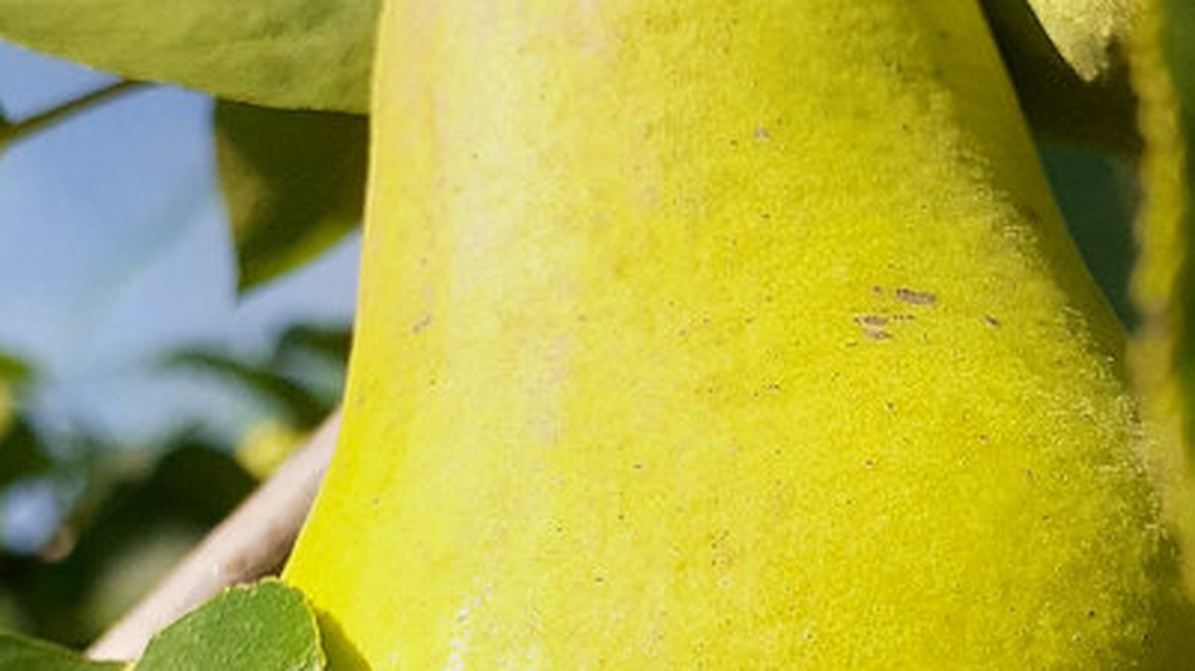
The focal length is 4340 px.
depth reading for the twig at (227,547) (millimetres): 284
